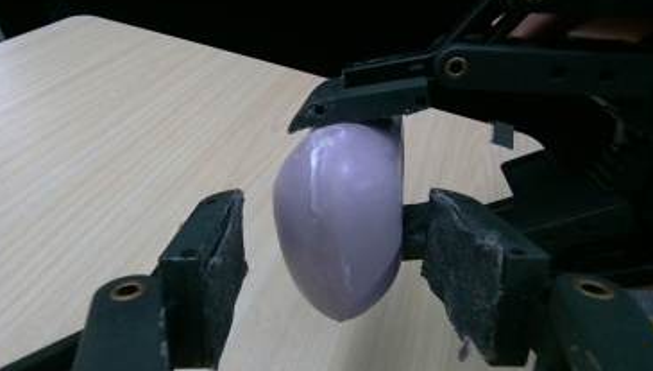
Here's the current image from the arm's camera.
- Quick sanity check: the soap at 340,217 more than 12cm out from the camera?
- no
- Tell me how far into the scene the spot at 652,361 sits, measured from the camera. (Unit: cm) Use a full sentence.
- Relative to the camera, the spot at 652,361 sits at a depth of 6.2cm.
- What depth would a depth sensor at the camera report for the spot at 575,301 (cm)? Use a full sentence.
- Along the camera's viewing axis, the spot at 575,301 is 7.4cm out.
